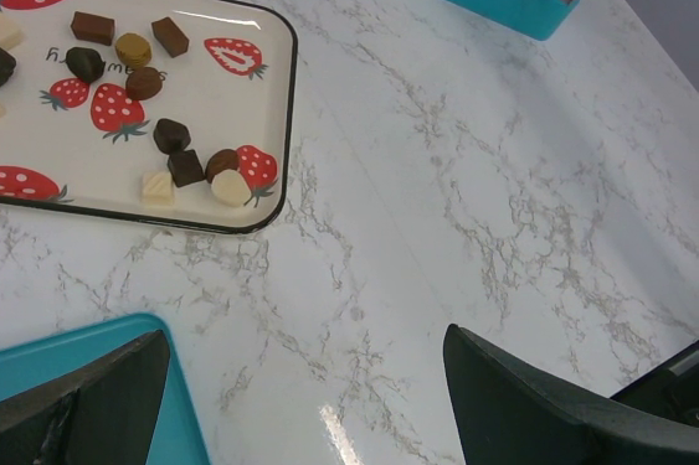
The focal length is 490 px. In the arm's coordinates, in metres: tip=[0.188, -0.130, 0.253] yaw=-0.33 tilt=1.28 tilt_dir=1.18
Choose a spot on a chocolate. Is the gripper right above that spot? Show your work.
Chocolate: at (91, 27)
Going straight down, the gripper lands at: (241, 425)
Offset right in the image ~ -0.158 m
Offset up in the image ~ 0.348 m
Image right, in the arm's axes = (cos(yaw), sin(yaw)) = (cos(-0.33), sin(-0.33)) = (0.946, -0.324)
Image up, in the arm's axes = (-sin(yaw), cos(yaw)) = (0.324, 0.946)
Move = offset right * image right + offset up * image up = -0.158 * (0.946, -0.324) + 0.348 * (0.324, 0.946) = (-0.037, 0.380) m
New position = tip + move = (0.188, -0.130) + (-0.037, 0.380) = (0.151, 0.250) m
Distance to move = sqrt((-0.037)**2 + 0.380**2) = 0.382 m
Lined up (within 0.02 m)? 0.382 >= 0.02, so no
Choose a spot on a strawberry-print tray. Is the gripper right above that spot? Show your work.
Strawberry-print tray: at (71, 148)
Going straight down, the gripper lands at: (241, 425)
Offset right in the image ~ -0.158 m
Offset up in the image ~ 0.226 m
Image right, in the arm's axes = (cos(yaw), sin(yaw)) = (cos(-0.33), sin(-0.33)) = (0.946, -0.324)
Image up, in the arm's axes = (-sin(yaw), cos(yaw)) = (0.324, 0.946)
Move = offset right * image right + offset up * image up = -0.158 * (0.946, -0.324) + 0.226 * (0.324, 0.946) = (-0.076, 0.265) m
New position = tip + move = (0.188, -0.130) + (-0.076, 0.265) = (0.112, 0.135) m
Distance to move = sqrt((-0.076)**2 + 0.265**2) = 0.276 m
Lined up (within 0.02 m)? 0.276 >= 0.02, so no
